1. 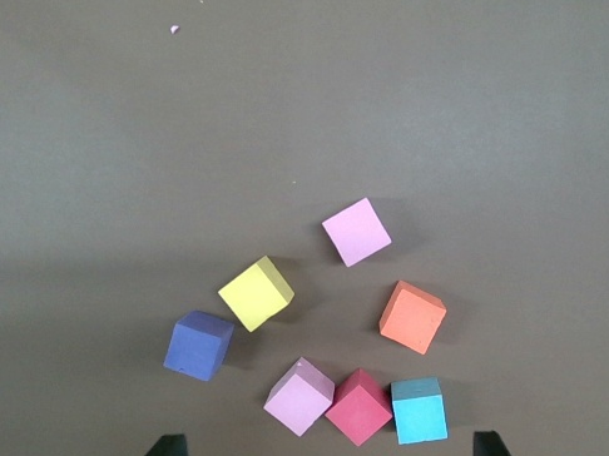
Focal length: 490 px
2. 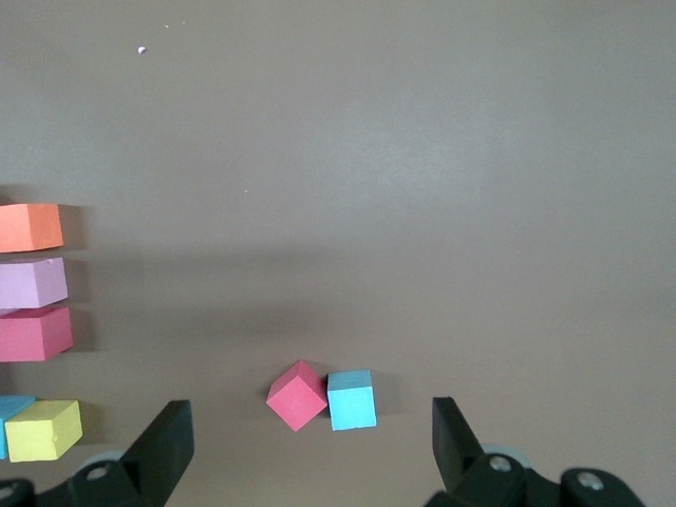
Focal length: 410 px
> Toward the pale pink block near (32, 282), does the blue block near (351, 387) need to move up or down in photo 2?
up
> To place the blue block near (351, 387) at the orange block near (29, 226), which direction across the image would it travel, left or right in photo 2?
left
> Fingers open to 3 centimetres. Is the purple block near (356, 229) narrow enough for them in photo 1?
no
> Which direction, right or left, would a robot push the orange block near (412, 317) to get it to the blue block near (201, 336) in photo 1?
left
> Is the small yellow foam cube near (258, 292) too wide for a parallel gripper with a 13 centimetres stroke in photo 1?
no
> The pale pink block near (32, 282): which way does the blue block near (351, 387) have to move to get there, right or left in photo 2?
left
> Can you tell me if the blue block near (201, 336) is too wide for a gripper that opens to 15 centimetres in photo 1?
no
